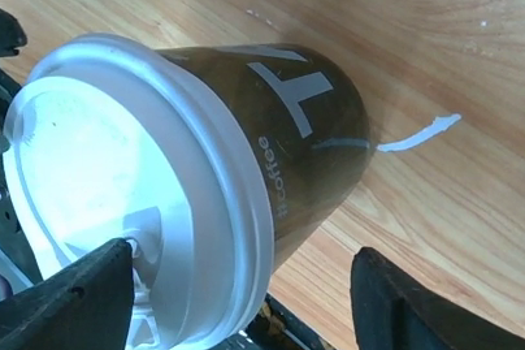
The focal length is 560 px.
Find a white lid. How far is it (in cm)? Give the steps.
Pixel: (133, 167)
Opposite edges: (64, 45), (214, 345)
Size in pixels = sqrt((214 - 64)**2 + (345 - 45)**2) = 335 px
Physical size ~ 8.4 cm
Depth = focal length * physical size / size in pixels = 560 * 8.4 / 335 = 14.0 cm
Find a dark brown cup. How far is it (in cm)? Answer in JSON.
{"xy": [286, 90], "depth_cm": 16.1}
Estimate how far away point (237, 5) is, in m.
0.226
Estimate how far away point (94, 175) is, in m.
0.139
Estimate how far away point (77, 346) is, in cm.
10.1
